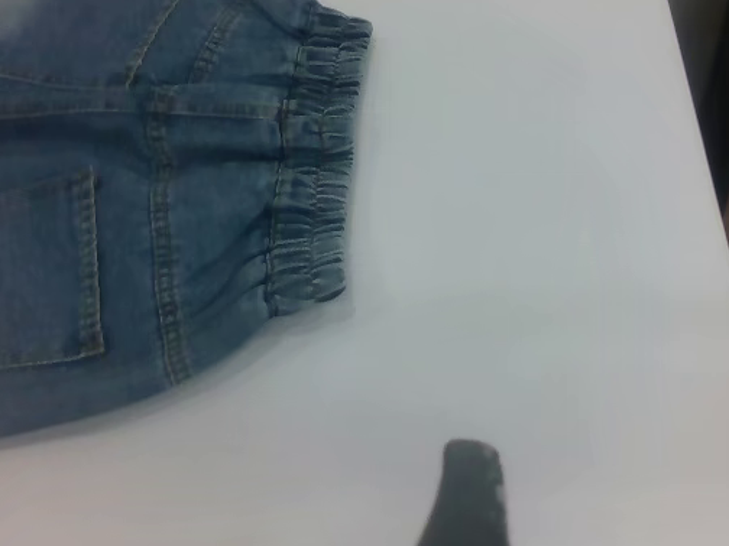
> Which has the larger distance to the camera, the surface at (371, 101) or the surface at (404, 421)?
the surface at (371, 101)
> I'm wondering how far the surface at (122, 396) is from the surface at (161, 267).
7.3 cm
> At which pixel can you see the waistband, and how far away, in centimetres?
(308, 156), 50.5 cm
